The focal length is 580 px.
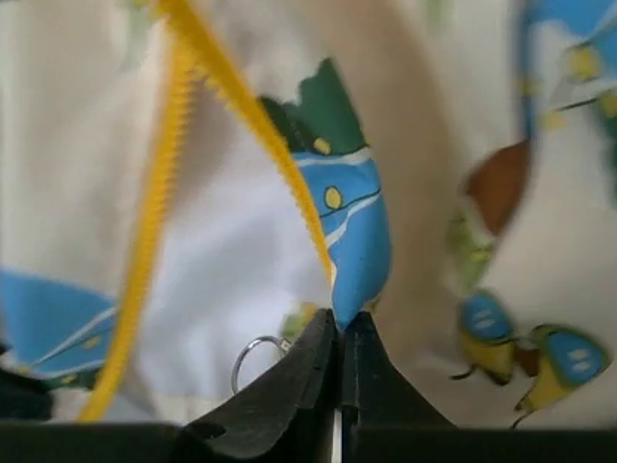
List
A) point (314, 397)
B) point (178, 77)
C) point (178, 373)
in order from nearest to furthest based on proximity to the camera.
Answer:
1. point (314, 397)
2. point (178, 77)
3. point (178, 373)

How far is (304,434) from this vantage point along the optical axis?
0.08 metres

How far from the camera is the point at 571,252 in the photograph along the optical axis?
134 millimetres

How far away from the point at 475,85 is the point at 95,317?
0.499 feet

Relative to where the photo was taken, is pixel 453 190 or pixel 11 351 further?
pixel 11 351

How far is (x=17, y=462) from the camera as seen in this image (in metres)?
0.03

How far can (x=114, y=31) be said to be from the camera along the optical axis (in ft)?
0.62

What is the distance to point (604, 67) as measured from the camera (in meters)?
0.12

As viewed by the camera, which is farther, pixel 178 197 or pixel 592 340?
pixel 178 197

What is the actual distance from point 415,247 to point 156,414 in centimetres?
15.5

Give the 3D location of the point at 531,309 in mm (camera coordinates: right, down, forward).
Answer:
(57, 20, 142)

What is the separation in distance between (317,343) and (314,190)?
3.8cm

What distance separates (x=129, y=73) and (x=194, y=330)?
0.318ft

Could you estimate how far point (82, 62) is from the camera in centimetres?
19.1

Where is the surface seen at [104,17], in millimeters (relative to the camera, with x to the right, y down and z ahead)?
(-63, -66, 188)

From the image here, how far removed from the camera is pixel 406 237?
0.15 m

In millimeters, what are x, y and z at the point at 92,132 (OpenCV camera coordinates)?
(-69, -32, 195)

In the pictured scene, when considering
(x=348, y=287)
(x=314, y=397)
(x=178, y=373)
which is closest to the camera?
(x=314, y=397)

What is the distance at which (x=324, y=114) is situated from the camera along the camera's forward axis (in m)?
0.13

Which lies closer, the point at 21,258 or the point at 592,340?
the point at 592,340

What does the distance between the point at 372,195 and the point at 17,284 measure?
5.20 inches

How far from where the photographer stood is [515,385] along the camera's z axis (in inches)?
6.00

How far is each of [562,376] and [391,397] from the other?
0.08 m
